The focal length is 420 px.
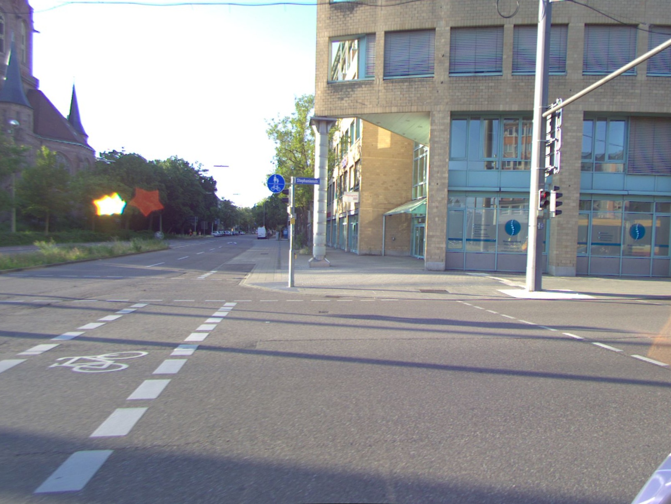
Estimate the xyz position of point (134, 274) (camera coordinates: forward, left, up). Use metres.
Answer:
(15.19, 7.18, -0.77)

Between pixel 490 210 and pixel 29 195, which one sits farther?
pixel 29 195

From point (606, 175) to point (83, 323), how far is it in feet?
65.1

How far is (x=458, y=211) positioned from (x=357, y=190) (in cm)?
1189

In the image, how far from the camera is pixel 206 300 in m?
9.88

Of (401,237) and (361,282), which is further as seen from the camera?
(401,237)

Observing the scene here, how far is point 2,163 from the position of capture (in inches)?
1515

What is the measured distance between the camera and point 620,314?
9221 mm

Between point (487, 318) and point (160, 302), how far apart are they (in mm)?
7026

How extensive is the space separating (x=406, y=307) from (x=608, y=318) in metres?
4.27

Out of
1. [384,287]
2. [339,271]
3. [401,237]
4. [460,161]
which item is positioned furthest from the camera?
[401,237]

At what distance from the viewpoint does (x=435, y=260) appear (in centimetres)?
1828

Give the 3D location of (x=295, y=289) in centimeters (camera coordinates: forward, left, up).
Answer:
(1298, 125, -111)

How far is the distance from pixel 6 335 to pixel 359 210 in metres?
25.3

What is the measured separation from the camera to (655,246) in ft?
58.6

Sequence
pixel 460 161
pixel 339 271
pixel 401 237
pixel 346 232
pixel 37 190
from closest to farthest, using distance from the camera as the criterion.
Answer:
pixel 339 271
pixel 460 161
pixel 401 237
pixel 346 232
pixel 37 190

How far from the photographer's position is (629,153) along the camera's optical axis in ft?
58.0

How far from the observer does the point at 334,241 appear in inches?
1808

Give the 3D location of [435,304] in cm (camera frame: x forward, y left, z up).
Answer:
(1028, -250, -125)

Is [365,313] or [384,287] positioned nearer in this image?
[365,313]

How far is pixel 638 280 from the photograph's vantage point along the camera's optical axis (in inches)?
614

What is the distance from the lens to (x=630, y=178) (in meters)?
17.8

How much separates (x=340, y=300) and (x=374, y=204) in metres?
19.6
